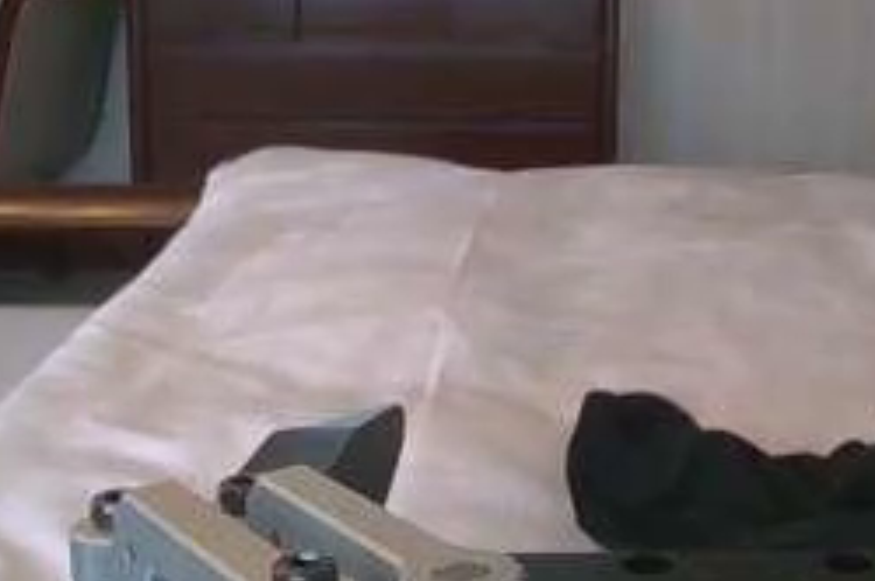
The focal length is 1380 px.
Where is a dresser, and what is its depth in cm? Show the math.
Location: (467, 54)
Opposite edges: (130, 67), (616, 49)
Size in pixels = sqrt((616 - 130)^2 + (67 - 49)^2) = 486 px
Actual size ≈ 113.9 cm
Depth = focal length * actual size / size in pixels = 1380 * 113.9 / 486 = 323.4 cm
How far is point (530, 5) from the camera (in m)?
3.280
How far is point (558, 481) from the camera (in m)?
0.752
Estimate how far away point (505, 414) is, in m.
0.846
